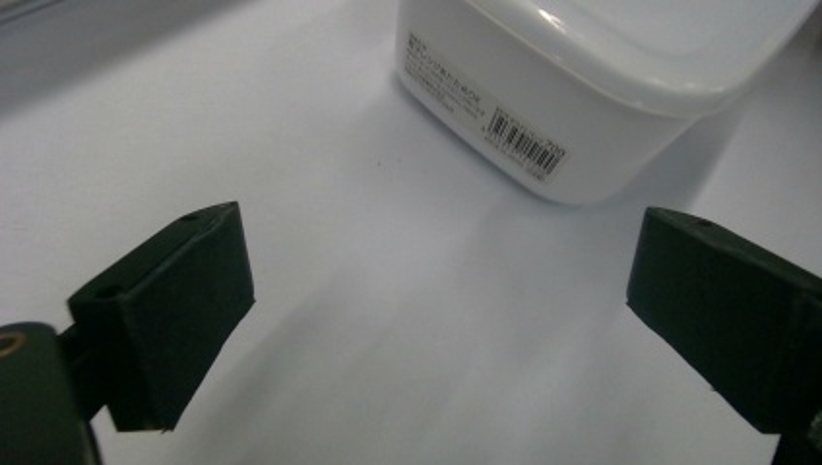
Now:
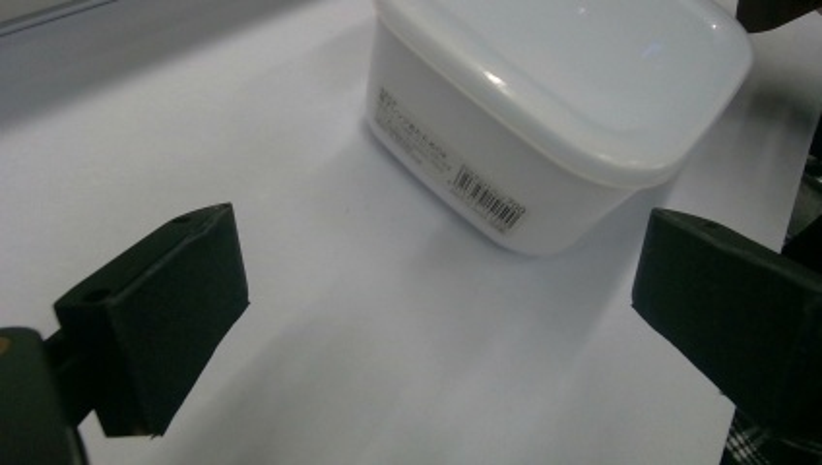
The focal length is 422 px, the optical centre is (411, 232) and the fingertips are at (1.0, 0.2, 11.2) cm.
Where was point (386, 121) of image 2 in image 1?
[416, 68]
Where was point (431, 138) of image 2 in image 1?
[463, 82]
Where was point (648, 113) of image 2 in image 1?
[709, 33]
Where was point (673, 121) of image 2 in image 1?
[740, 39]
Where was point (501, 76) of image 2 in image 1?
[538, 2]
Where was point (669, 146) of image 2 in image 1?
[734, 65]
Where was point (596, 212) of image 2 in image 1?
[646, 148]
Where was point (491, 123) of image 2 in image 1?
[528, 56]
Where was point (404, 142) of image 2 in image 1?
[435, 90]
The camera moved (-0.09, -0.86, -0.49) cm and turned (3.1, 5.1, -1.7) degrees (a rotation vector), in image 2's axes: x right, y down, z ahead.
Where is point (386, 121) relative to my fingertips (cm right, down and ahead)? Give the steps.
Same point in image 1: (416, 68)
Lens distortion: small
Without the rotation = (416, 68) rotated by (-3.1, -5.1, 1.7) degrees = (383, 93)
Disparity in y = 93 - 121 = -28 px
Pixels from centre = 93 - 232 = -139 px
Depth = (focal length · move down - pixels from centre · move ahead) / disparity = (422 · (-0.86) - (-139) · (-0.49)) / (-28) = (-362.92 - 68.11) / (-28) = -431.03 / (-28) = 15.4 cm
Right of the camera = (x - centre x) · depth / focal length = (386 - 411) · 15.4 / 422 = -0.9 cm
Down from the camera = (y - centre y) · depth / focal length = (121 - 232) · 15.4 / 422 = -4.1 cm
From the fingertips = (right, down, depth) - fingertips = (-0.9, -4.1, 15.4) - (1.0, 0.2, 11.2) = (-1.9, -4.3, 4.2) cm
Is that point where the fingertips would close? no
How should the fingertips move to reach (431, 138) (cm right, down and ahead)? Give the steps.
Same point in image 1: (463, 82)
Lens distortion: small
Without the rotation = (463, 82) rotated by (-3.1, -5.1, 1.7) degrees = (429, 109)
Disparity in y = 109 - 138 = -29 px
Pixels from centre = 109 - 232 = -123 px
Depth = (focal length · move down - pixels from centre · move ahead) / disparity = (422 · (-0.86) - (-123) · (-0.49)) / (-29) = (-362.92 - 60.27) / (-29) = -423.19 / (-29) = 14.6 cm
Right of the camera = (x - centre x) · depth / focal length = (431 - 411) · 14.6 / 422 = 0.7 cm
Down from the camera = (y - centre y) · depth / focal length = (138 - 232) · 14.6 / 422 = -3.3 cm
From the fingertips = (right, down, depth) - fingertips = (0.7, -3.3, 14.6) - (1.0, 0.2, 11.2) = (-0.3, -3.5, 3.4) cm
Is that point where the fingertips would close? no
